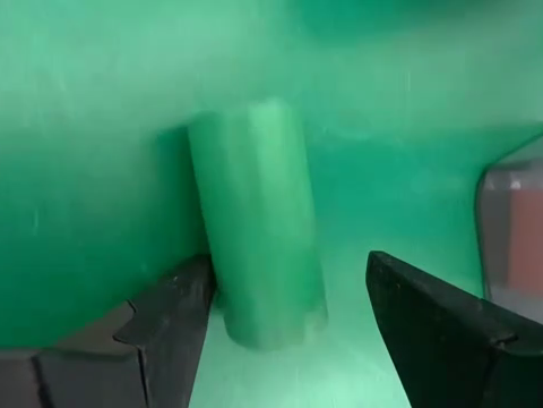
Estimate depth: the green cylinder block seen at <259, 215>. 4 inches
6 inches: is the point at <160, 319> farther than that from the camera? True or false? false
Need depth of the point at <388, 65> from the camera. 6 inches
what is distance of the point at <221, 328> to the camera 4 inches
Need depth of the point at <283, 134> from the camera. 4 inches
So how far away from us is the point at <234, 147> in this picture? 3 inches
